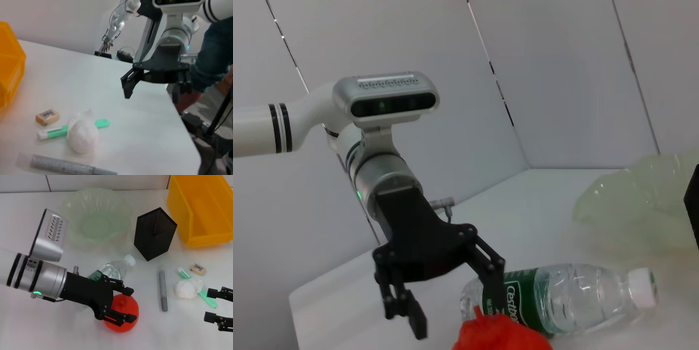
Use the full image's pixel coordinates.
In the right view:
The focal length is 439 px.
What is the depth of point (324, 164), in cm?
90.1
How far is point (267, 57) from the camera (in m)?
0.85
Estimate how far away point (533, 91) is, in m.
0.93
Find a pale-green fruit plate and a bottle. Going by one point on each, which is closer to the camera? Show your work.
Pale-green fruit plate: at (641, 200), depth ≈ 57.6 cm
Bottle: at (575, 294), depth ≈ 39.8 cm
Compare the depths: 39.8 < 57.6
Answer: bottle
